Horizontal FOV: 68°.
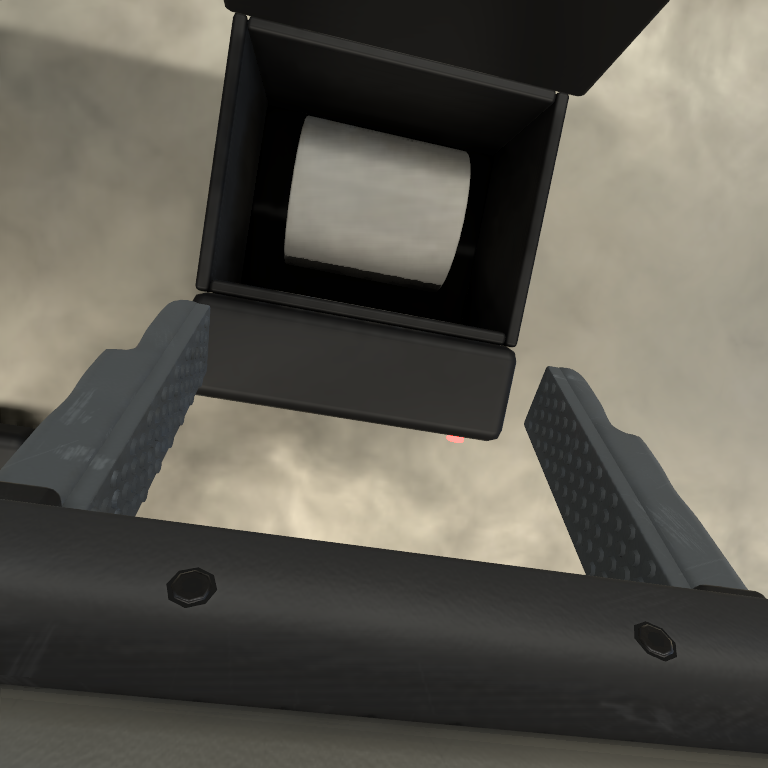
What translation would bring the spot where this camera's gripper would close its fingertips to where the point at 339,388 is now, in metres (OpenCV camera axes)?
(-0.017, 0.006, 0.091)

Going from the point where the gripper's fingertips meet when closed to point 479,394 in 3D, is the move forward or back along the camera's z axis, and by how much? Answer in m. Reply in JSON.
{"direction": "forward", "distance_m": 0.098}

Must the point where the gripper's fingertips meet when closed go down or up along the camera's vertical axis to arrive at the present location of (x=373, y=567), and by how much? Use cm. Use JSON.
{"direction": "down", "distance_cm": 2.5}

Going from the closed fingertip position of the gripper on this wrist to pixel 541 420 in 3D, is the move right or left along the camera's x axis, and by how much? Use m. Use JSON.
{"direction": "right", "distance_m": 0.043}

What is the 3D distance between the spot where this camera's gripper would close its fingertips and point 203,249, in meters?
0.124

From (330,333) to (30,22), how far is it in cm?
24.3

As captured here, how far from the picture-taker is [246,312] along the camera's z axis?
235 millimetres

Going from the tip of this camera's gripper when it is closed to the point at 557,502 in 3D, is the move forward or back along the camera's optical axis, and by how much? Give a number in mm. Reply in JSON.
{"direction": "back", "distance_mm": 19}

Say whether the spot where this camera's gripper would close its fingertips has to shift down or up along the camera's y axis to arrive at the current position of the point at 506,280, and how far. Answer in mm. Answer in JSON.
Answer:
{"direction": "up", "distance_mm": 45}

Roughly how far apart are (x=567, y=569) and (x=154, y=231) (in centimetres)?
33.2

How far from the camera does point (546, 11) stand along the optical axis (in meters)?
0.186

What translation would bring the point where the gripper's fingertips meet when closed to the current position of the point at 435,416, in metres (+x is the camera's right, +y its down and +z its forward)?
(0.024, 0.019, 0.097)

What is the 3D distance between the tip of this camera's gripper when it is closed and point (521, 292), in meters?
0.125

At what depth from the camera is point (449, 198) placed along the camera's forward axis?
261mm

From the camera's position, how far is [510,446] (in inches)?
14.22

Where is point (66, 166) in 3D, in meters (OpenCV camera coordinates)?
(-0.174, -0.119, 0.311)

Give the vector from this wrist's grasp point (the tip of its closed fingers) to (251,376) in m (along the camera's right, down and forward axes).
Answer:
(-0.054, 0.001, 0.086)

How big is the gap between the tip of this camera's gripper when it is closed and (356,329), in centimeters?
9.1

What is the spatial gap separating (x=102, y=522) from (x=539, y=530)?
1.137 feet

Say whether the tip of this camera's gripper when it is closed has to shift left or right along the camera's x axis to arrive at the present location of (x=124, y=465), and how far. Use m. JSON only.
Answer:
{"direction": "left", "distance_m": 0.041}
